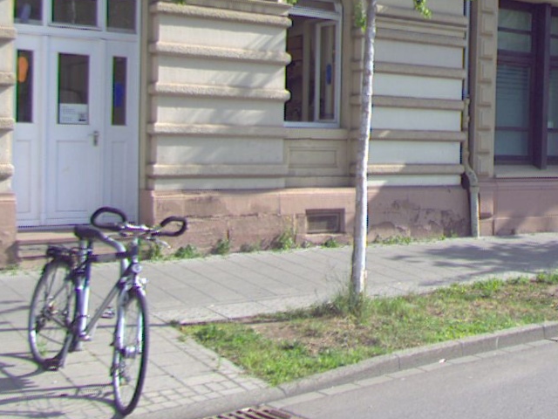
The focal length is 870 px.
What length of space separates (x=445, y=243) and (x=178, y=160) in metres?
3.66

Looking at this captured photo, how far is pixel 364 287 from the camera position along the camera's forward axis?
27.1ft

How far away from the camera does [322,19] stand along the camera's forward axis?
1204 centimetres

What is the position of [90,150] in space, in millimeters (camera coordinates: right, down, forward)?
(-2073, -650, 10317)

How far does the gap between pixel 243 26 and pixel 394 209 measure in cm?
311

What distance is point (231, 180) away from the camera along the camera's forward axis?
10668 mm

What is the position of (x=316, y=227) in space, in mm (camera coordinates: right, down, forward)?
(513, 218, 11215)

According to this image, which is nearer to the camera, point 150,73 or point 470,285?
point 470,285

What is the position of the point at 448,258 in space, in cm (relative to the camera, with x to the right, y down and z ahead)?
(205, 59, 1032)

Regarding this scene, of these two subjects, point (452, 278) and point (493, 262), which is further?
point (493, 262)

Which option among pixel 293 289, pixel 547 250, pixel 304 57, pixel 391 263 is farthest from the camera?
pixel 304 57

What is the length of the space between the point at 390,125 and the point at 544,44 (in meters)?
3.22

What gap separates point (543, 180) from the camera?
13.0m

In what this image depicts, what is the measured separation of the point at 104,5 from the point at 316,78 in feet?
10.4

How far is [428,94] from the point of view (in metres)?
12.0

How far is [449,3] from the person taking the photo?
12007mm

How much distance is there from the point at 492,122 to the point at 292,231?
141 inches

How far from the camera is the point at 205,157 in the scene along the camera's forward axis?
10488 mm

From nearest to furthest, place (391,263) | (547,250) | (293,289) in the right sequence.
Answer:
1. (293,289)
2. (391,263)
3. (547,250)

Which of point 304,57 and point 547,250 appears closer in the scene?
point 547,250

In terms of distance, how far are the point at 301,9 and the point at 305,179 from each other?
214 cm

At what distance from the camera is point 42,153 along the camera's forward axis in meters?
10.1

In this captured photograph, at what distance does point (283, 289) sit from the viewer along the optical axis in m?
8.63
